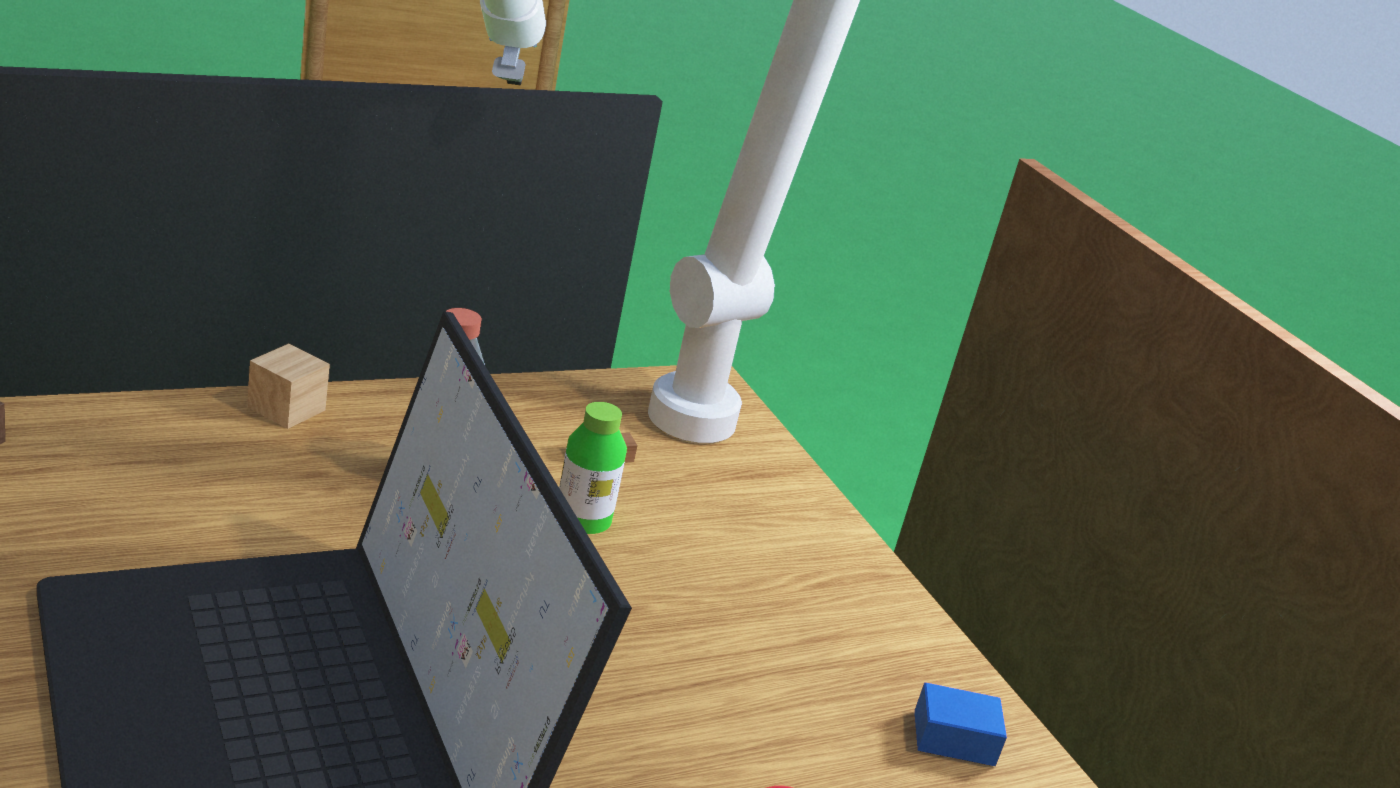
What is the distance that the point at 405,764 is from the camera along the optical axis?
0.979 meters

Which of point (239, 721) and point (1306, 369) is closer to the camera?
point (239, 721)

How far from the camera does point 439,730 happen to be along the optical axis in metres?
1.000

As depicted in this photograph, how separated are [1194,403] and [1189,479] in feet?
0.239

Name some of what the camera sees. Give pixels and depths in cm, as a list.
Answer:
- laptop (357,636): 107.8 cm
- cube (288,385): 129.5 cm

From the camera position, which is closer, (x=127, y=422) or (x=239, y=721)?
(x=239, y=721)

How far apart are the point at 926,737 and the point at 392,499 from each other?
0.430 m

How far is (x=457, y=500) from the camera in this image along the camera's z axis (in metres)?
1.026

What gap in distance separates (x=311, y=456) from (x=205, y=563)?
0.614ft

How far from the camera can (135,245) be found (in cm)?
154.8

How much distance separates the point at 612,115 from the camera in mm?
1704

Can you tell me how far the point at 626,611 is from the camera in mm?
836

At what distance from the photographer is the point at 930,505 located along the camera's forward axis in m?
1.804

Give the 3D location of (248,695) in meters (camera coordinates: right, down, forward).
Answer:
(-0.300, 0.200, 1.006)

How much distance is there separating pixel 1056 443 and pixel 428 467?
774 millimetres

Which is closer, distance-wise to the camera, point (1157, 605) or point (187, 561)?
point (187, 561)

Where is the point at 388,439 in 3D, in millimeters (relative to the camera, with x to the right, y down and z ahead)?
(-274, 40, 1332)

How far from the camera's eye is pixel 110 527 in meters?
1.149
